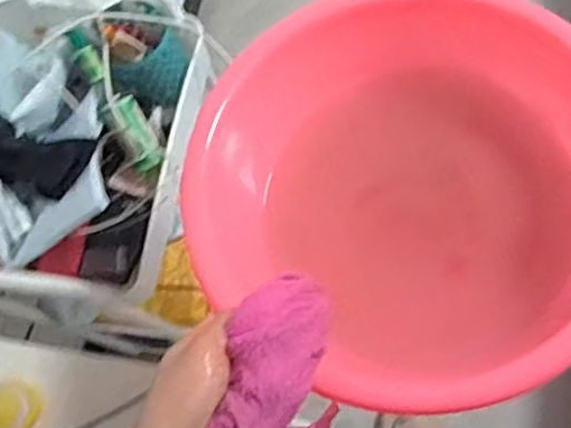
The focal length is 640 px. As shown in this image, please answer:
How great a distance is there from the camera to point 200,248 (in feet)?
1.586

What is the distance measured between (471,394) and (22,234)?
1.773 feet

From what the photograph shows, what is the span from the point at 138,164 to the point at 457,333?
0.500m

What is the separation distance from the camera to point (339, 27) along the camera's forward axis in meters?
0.541

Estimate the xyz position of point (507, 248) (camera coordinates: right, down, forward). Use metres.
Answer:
(0.192, 0.030, 0.530)

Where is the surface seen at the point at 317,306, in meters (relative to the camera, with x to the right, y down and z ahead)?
(0.021, 0.056, 0.399)

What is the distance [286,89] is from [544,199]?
0.240m

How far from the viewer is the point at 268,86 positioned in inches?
21.16

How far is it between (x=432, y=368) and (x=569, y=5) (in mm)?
1396

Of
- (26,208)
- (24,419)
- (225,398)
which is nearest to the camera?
(225,398)

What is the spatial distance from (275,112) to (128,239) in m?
0.358

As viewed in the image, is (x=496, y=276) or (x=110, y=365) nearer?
(x=496, y=276)

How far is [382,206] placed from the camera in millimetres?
556

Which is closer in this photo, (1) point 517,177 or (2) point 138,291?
(1) point 517,177

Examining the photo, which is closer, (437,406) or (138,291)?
(437,406)

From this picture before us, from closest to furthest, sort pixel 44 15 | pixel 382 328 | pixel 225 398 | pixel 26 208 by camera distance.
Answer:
1. pixel 225 398
2. pixel 382 328
3. pixel 26 208
4. pixel 44 15

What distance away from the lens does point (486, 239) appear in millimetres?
538

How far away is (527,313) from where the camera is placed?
0.507m

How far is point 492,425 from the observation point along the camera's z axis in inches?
49.37

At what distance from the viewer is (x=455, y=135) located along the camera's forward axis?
55.2 centimetres

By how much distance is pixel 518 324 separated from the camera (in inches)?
19.83

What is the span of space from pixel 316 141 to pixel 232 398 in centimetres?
24.7

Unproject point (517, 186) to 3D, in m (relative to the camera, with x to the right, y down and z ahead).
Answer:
(0.203, -0.024, 0.536)
